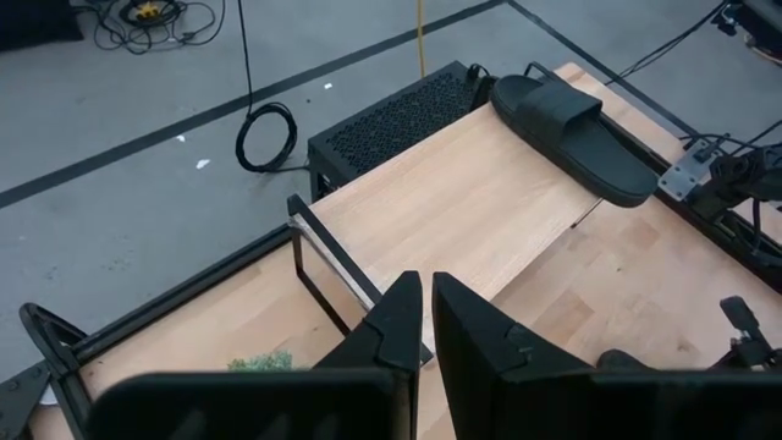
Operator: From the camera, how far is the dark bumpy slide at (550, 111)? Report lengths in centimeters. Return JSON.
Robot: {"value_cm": 47.8}
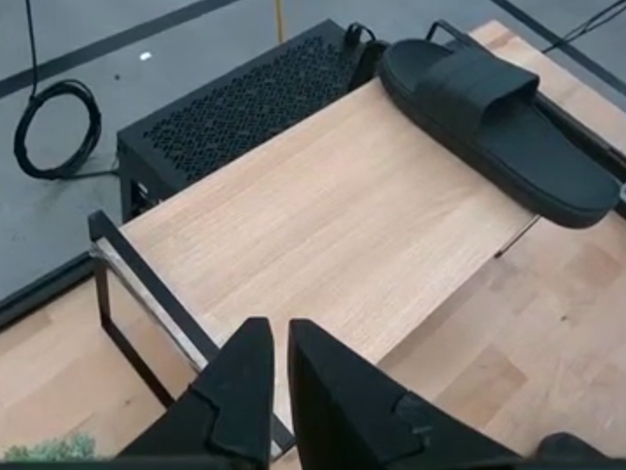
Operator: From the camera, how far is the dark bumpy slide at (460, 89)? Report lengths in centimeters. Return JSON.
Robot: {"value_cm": 47.8}
